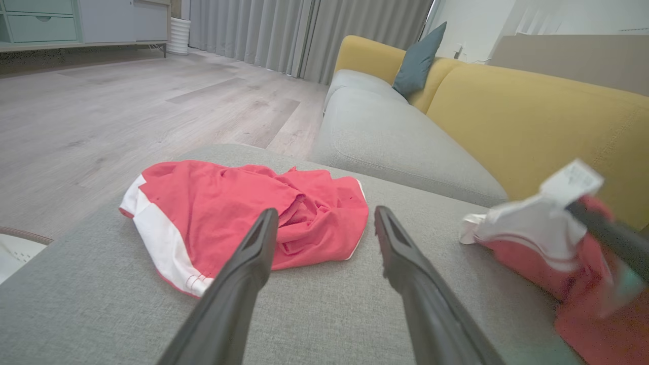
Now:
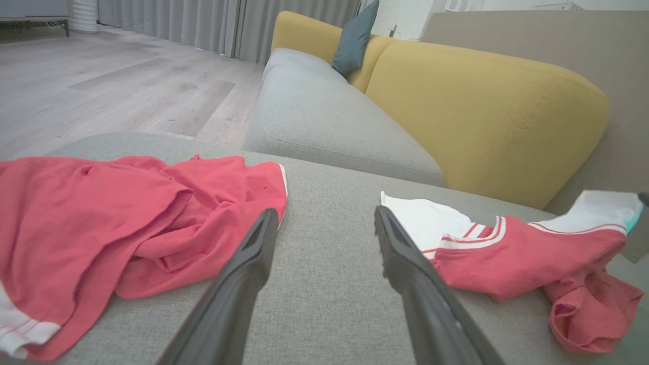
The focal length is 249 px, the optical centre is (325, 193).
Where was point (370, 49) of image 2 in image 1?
[433, 71]
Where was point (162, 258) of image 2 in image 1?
[284, 244]
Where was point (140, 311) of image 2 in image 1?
[269, 280]
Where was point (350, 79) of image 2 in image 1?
[410, 100]
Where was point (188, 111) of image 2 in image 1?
[260, 126]
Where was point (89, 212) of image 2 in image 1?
[238, 203]
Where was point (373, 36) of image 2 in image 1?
[437, 59]
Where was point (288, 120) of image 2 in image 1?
[357, 139]
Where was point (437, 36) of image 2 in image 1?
[506, 58]
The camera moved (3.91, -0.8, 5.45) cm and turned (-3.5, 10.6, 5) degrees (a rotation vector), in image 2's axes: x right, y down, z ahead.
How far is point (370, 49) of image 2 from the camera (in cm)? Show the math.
Match in image 1: (433, 71)
Lens distortion: small
Without the rotation = (433, 71) rotated by (3.5, -10.6, -5) degrees = (373, 52)
Disparity in x = 373 - 370 = 3 px, too small to triangulate
Depth ≈ 159.2 cm
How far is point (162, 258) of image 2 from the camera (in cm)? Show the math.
Match in image 1: (284, 244)
Lens distortion: small
Without the rotation = (284, 244) rotated by (3.5, -10.6, -5) degrees = (240, 236)
Disparity in x = 240 - 162 = 78 px
Pixels from centre = 240 - 325 = -85 px
Depth = (focal length × move right - pixels from centre × move ahead) / disparity = (249 × 3.91 - (-85) × 5.45) / 78 = (973.59 - (-463.25)) / 78 = 1436.84 / 78 = 18.4 cm
